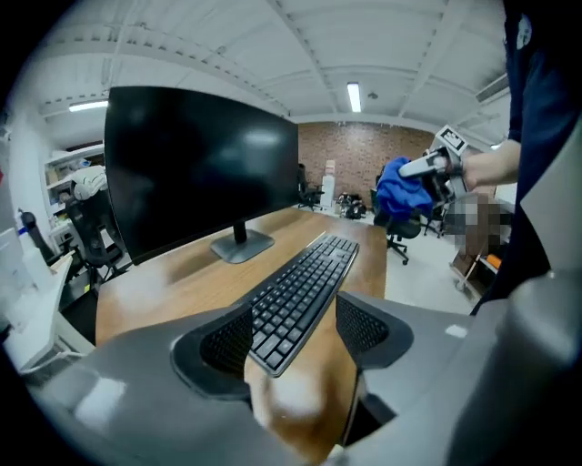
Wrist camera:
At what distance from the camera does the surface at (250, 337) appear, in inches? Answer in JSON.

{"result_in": 3.8}

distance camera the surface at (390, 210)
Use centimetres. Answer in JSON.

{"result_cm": 24.6}

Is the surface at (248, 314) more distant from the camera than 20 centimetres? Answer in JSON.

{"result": false}

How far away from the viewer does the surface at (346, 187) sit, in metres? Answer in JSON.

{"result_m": 3.804}

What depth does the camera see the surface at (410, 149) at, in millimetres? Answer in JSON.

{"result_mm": 2698}

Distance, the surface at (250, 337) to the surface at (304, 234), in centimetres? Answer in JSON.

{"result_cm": 46.7}

